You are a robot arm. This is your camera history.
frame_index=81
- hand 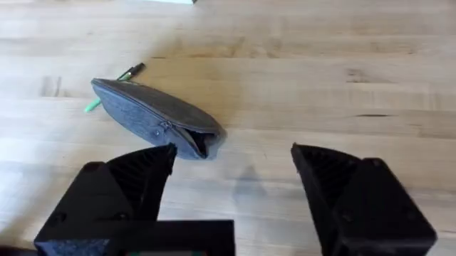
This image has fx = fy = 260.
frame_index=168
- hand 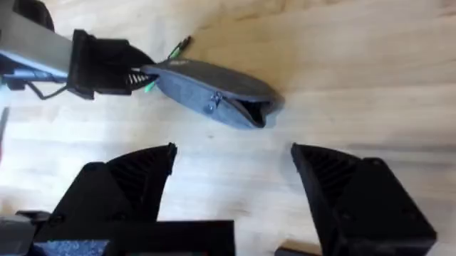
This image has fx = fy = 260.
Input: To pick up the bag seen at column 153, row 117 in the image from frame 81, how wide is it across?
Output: The bag seen at column 153, row 117 in the image from frame 81: about 3.5 in.
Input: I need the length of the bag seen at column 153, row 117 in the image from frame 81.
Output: I make the bag seen at column 153, row 117 in the image from frame 81 about 8.9 in.
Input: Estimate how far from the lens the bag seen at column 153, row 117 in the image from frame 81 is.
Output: The camera is 15.9 in from the bag seen at column 153, row 117 in the image from frame 81.
